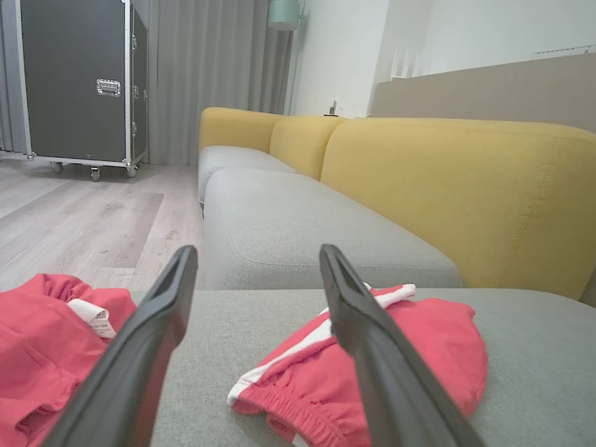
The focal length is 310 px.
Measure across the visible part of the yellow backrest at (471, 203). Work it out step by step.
True span: about 43.1 cm
Edge pixels: (463, 280), (481, 120)
Span in pixels = sqrt((481 - 463)^2 + (280 - 120)^2) = 161 px
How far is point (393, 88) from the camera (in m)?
1.633
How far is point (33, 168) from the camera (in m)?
2.518
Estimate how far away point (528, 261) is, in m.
0.680
